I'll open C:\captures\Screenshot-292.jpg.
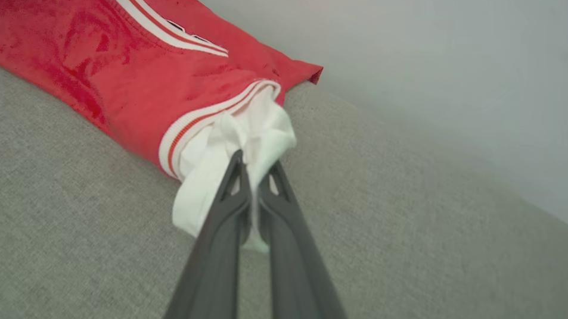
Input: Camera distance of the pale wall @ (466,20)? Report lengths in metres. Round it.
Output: 0.35m, roughly.
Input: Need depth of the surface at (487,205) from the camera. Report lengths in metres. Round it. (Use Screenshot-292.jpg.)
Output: It's roughly 0.27m from the lens.
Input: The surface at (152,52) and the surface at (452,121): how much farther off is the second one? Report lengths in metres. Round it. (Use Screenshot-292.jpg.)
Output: 0.24m, approximately.
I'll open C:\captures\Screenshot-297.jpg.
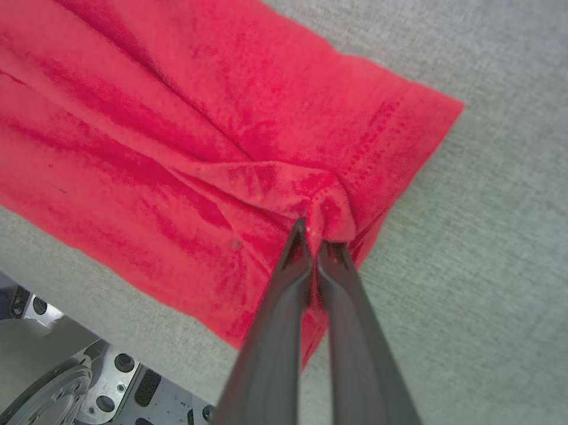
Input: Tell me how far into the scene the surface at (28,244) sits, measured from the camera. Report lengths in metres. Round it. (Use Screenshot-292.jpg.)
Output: The depth is 0.15m.
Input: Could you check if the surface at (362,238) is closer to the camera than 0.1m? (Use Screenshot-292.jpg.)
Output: No.
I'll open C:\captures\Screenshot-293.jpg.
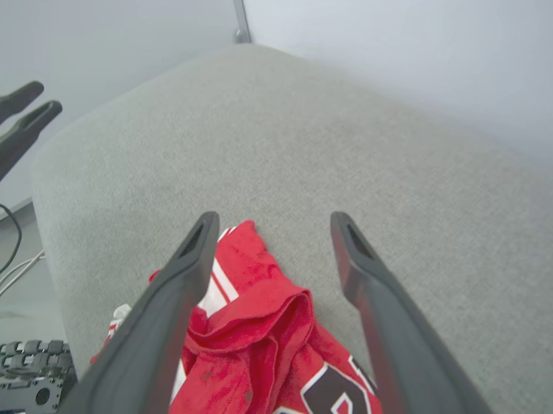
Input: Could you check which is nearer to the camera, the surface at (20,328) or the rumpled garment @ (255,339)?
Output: That would be the rumpled garment @ (255,339).
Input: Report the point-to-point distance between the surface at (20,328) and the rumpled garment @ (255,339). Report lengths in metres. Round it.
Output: Estimated: 0.78m.
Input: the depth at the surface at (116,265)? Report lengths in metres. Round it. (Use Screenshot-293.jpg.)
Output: It's about 0.30m away.
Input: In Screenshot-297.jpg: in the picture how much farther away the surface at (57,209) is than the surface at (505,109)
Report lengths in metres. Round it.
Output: By about 0.04m.
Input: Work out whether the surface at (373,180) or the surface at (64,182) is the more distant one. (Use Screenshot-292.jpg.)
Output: The surface at (373,180), by depth.
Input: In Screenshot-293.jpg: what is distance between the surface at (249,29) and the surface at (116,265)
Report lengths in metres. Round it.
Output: The distance is about 0.93m.
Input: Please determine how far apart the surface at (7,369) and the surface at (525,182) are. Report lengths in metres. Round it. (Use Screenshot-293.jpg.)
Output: roughly 0.77m
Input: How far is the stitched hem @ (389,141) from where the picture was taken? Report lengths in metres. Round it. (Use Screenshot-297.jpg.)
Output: Maybe 0.10m.
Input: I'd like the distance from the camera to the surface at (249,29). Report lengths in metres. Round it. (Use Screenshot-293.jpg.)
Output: Around 0.94m.
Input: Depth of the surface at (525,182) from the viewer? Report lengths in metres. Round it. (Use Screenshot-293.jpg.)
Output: The camera is 0.30m from the surface at (525,182).
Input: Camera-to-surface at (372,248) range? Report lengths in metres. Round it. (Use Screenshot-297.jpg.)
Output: I'd estimate 0.11m.
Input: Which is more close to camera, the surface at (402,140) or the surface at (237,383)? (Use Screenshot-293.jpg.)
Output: The surface at (237,383) is closer.
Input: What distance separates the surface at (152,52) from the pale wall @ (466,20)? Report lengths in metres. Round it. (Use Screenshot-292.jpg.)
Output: My estimate is 0.35m.
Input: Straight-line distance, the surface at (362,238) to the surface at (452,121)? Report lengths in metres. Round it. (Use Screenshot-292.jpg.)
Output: Somewhere around 0.32m.
